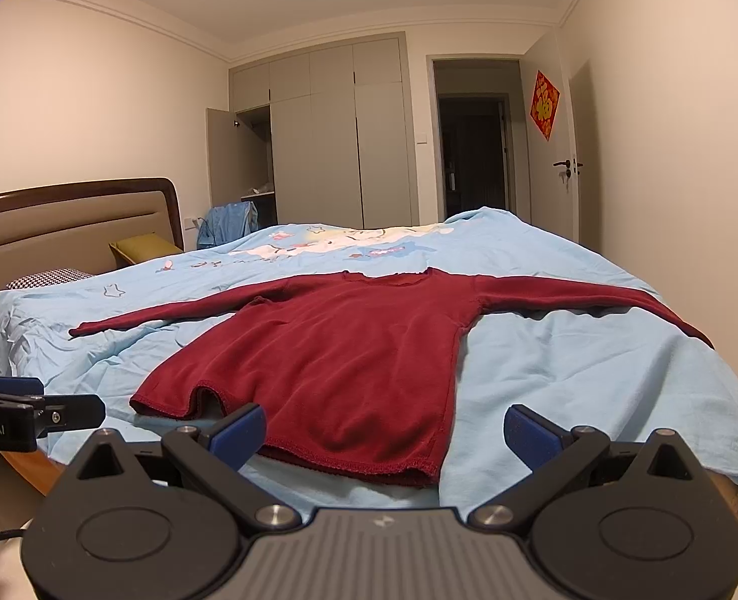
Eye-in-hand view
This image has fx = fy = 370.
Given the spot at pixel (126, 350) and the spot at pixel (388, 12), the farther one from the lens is the spot at pixel (388, 12).
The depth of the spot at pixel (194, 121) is 300 cm.
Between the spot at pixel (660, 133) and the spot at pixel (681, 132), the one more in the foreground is the spot at pixel (681, 132).
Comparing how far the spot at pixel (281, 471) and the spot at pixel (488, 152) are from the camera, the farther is the spot at pixel (488, 152).
